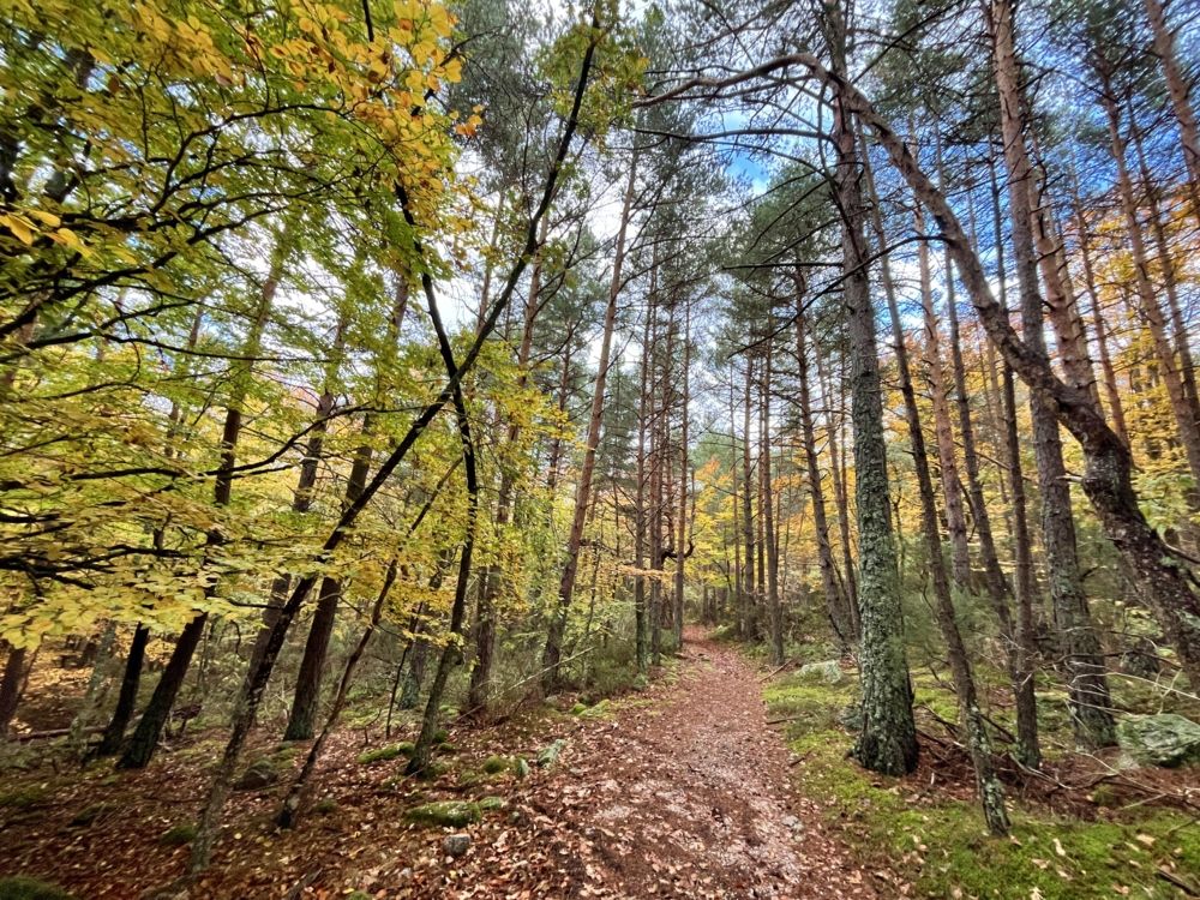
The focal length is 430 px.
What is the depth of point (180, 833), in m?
4.32
